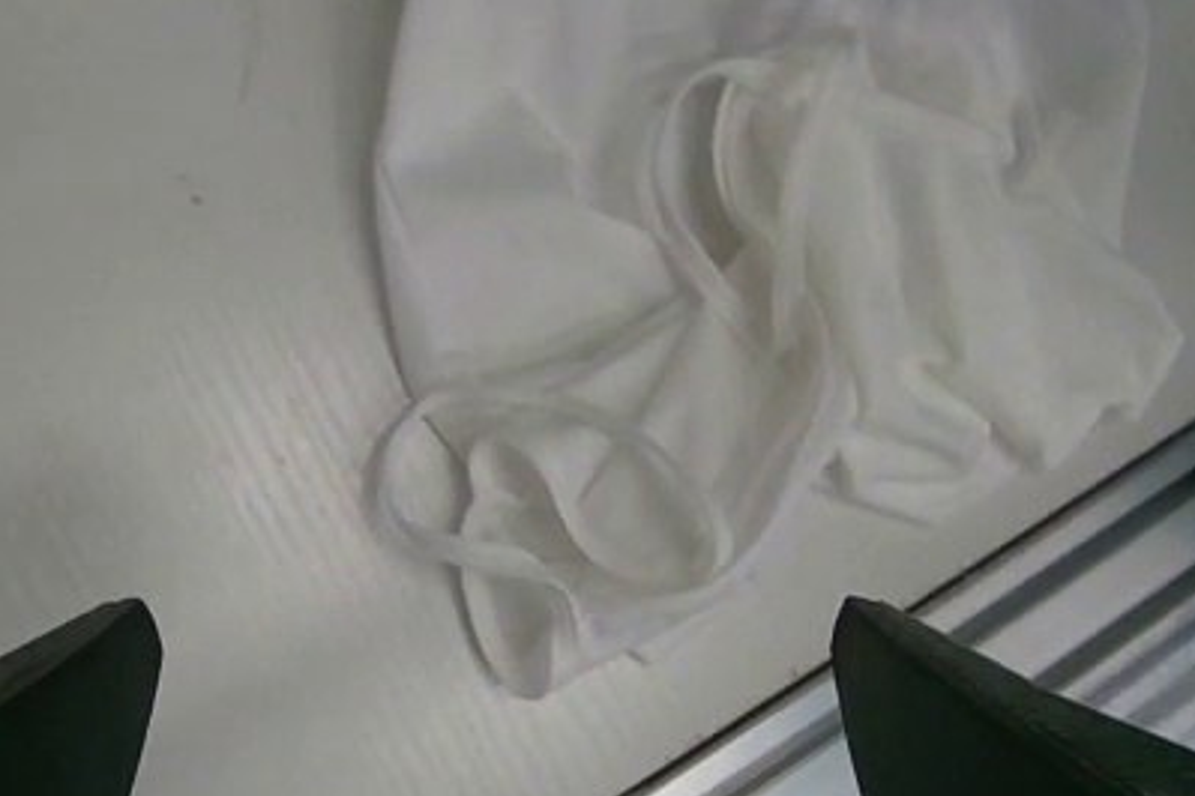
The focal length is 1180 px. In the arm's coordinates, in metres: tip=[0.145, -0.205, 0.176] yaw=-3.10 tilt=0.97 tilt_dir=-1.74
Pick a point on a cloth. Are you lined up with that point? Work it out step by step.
Cloth: pixel (759, 118)
Where the gripper would land if it went straight down: (307, 583)
Gap right in the picture ≈ 0.123 m
Gap up in the picture ≈ 0.131 m
Picture right, in the arm's axes = (cos(yaw), sin(yaw)) = (cos(-3.10), sin(-3.10)) = (-0.999, -0.042)
Picture up, in the arm's axes = (-sin(yaw), cos(yaw)) = (0.042, -0.999)
Move = gap right · picture right + gap up · picture up = 0.123 · (-0.999, -0.042) + 0.131 · (0.042, -0.999) = (-0.117, -0.136) m
New position = tip + move = (0.145, -0.205) + (-0.117, -0.136) = (0.028, -0.341) m
Distance to move = √((-0.117)² + (-0.136)²) = 0.179 m
Lined up (within 0.02 m)? 0.179 ≥ 0.02, so no
